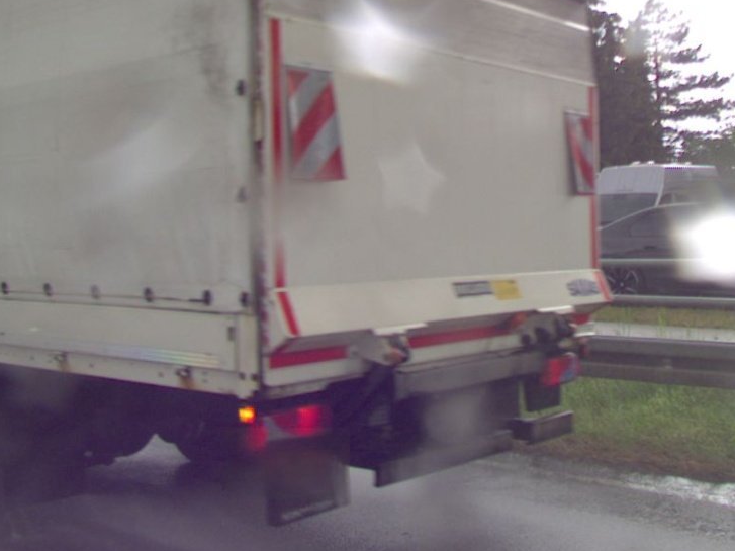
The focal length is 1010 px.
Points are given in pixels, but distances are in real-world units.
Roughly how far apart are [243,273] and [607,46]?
162 cm

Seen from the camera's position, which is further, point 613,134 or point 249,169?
point 249,169

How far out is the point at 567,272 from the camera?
2845mm

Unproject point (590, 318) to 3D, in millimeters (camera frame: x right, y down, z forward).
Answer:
(624, 117, 2816)

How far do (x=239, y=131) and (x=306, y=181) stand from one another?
392mm

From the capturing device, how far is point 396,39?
10.7 feet

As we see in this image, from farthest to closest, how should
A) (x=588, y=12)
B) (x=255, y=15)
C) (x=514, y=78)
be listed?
1. (x=255, y=15)
2. (x=514, y=78)
3. (x=588, y=12)

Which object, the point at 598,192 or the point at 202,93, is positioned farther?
the point at 202,93

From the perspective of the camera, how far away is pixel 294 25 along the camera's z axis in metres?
3.53

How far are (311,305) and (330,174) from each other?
451 mm

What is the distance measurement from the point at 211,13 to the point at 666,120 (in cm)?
181

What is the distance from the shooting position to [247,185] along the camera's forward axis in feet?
12.2

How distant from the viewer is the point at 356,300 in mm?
3403

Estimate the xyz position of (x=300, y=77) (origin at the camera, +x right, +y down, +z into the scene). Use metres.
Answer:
(-0.23, -0.68, 3.52)

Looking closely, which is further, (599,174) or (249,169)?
(249,169)

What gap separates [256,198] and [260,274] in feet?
0.89

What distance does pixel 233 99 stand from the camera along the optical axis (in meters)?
3.76

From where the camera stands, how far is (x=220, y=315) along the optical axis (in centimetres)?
384

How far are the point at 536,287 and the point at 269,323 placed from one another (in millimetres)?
1128

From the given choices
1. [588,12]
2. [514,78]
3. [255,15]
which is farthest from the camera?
[255,15]

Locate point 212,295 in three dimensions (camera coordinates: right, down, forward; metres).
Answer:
(-0.59, 0.07, 3.88)

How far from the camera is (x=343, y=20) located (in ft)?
11.1

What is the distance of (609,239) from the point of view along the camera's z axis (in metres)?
2.78
